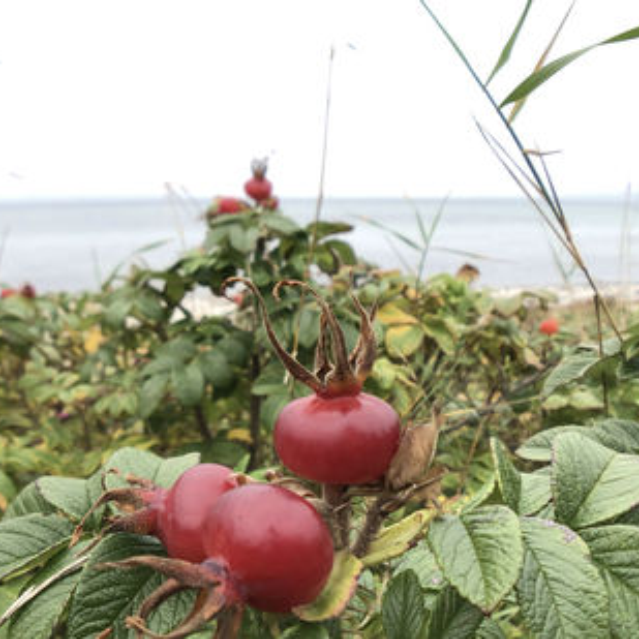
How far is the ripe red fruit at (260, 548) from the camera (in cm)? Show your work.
Opposite edges: (204, 547), (334, 547)
True size: about 2.4 cm
Apparent size = 334 - 204 = 130 px
Focal length: about 740 px
Depth = focal length * true size / apparent size = 740 * 2.4 / 130 = 13.7 cm
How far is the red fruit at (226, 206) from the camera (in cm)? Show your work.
Opposite edges: (208, 209), (249, 205)
True size: about 9.5 cm
Apparent size = sqrt((249 - 208)^2 + (209 - 205)^2) = 41 px
Depth = focal length * true size / apparent size = 740 * 9.5 / 41 = 171.5 cm
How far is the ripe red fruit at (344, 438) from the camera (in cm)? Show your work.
Opposite edges: (273, 436), (400, 436)
True size: about 2.5 cm
Apparent size = 400 - 273 = 127 px
Depth = focal length * true size / apparent size = 740 * 2.5 / 127 = 14.6 cm
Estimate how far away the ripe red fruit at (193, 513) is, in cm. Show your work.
Opposite edges: (215, 463), (172, 557)
True size: about 2.1 cm
Apparent size = sqrt((215 - 172)^2 + (557 - 463)^2) = 103 px
Depth = focal length * true size / apparent size = 740 * 2.1 / 103 = 15.1 cm
